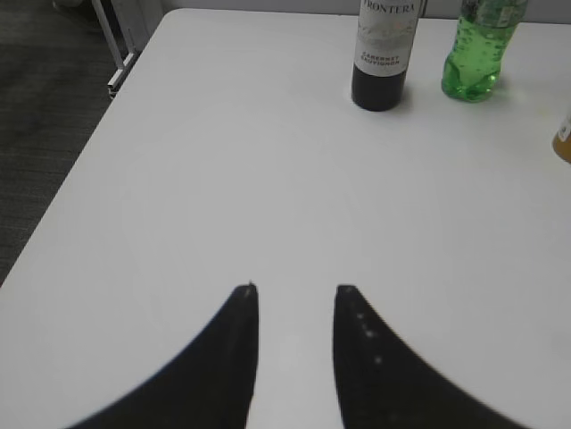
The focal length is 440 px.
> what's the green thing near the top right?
a green bottle
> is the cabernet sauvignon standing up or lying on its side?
it's standing upright.
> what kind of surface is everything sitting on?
a plain white tabletop
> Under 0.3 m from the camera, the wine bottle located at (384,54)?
No
